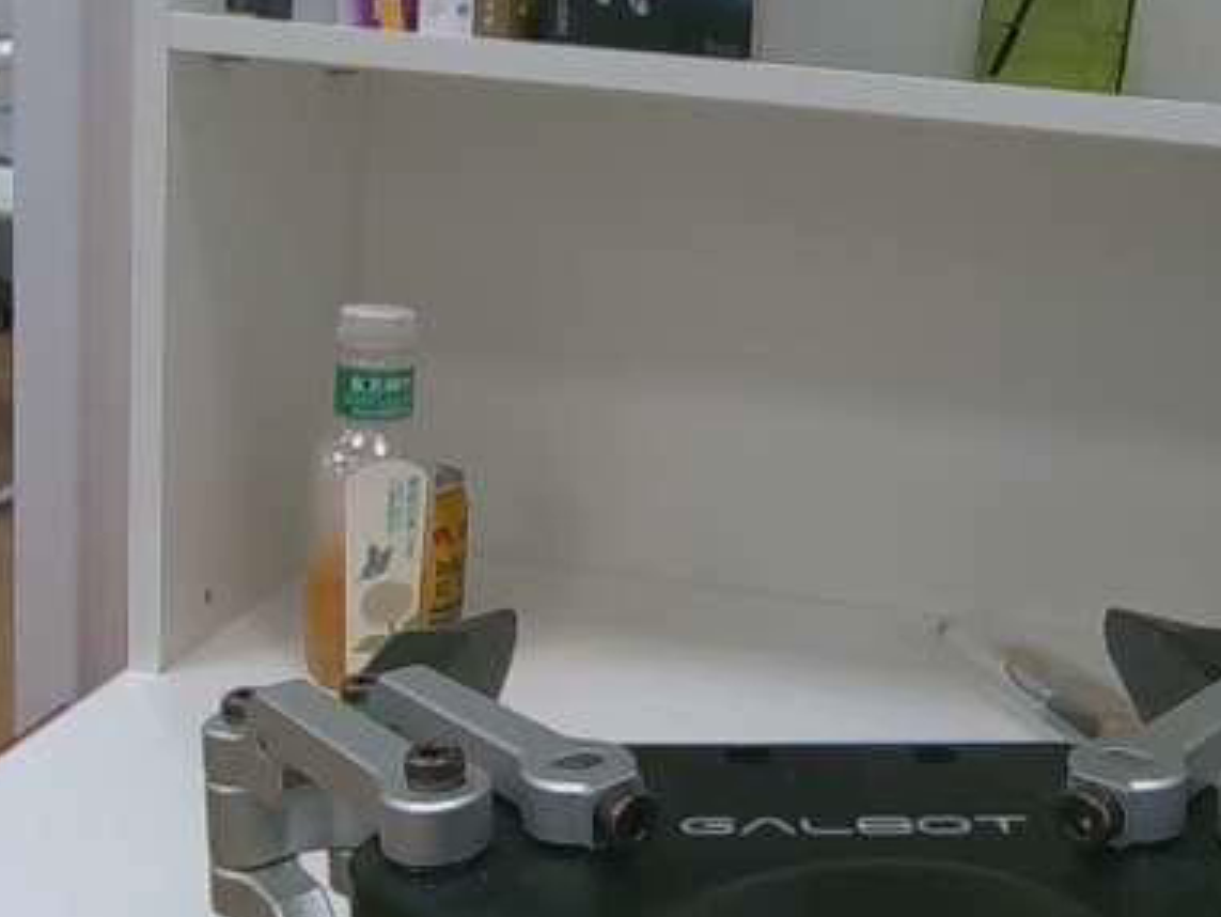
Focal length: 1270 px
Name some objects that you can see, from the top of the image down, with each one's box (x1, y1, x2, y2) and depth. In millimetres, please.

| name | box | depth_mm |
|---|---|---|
| plastic juice bottle | [304, 305, 468, 689] | 639 |
| green object | [333, 366, 417, 420] | 631 |

